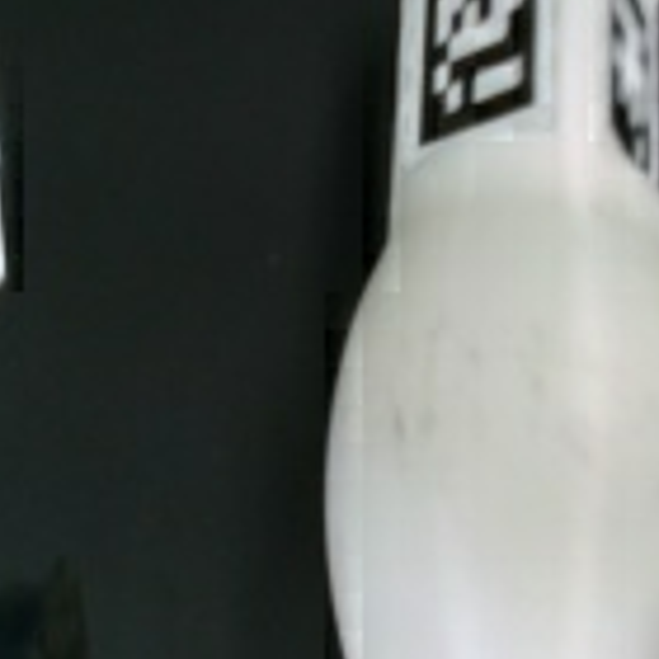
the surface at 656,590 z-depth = 8.5 cm
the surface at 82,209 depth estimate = 15.0 cm
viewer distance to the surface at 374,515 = 9.3 cm
